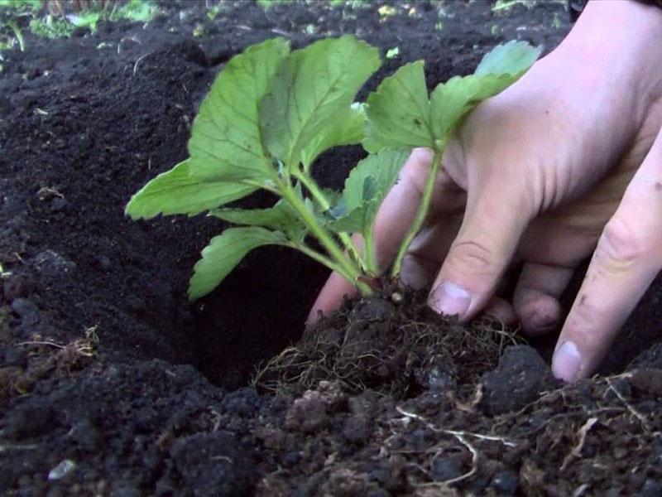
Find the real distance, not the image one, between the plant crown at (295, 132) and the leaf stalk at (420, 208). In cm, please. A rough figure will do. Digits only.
7

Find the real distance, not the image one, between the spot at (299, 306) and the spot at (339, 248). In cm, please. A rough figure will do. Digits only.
11

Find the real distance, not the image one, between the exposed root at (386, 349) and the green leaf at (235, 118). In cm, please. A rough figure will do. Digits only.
10

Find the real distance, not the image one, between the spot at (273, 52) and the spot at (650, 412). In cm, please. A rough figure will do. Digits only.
15

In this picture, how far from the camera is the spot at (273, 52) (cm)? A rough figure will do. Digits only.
36

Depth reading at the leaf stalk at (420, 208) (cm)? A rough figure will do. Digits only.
44

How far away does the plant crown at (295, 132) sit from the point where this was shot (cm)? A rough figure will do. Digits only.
39

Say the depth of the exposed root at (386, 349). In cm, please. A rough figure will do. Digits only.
41

